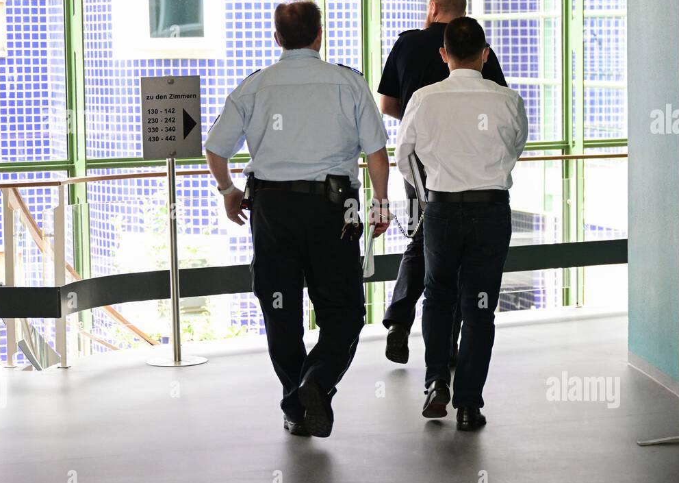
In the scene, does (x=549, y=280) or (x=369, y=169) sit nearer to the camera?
(x=369, y=169)

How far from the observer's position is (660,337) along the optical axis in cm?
953

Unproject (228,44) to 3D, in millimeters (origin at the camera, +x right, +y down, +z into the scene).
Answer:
(-730, -1290, 14619)

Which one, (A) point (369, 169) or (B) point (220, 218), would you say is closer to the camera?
(A) point (369, 169)

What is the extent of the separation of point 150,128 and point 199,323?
69.1 inches

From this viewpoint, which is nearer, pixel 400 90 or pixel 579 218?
pixel 400 90

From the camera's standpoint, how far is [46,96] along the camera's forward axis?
14.0m

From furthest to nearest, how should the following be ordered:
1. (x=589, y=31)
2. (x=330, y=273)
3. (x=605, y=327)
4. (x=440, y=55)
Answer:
1. (x=589, y=31)
2. (x=605, y=327)
3. (x=440, y=55)
4. (x=330, y=273)

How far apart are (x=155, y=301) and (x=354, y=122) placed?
4600mm

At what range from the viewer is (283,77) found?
25.2 feet

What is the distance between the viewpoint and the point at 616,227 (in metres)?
13.7

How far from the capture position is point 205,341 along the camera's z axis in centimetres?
1181

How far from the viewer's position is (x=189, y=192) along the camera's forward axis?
13.1 m

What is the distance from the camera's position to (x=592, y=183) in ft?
46.1

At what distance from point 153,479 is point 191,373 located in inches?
125

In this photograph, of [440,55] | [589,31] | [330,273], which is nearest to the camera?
[330,273]

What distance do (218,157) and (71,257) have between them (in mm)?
3185

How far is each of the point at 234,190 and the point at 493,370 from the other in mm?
2438

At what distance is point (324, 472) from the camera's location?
7.26 metres

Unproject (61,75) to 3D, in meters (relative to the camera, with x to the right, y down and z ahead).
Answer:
(-1.74, -1.03, 13.93)

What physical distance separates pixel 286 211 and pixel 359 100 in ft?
1.55

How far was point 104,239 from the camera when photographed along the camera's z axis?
12.1 metres

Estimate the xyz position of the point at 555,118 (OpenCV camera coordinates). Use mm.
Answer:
(1553, -881, 15967)
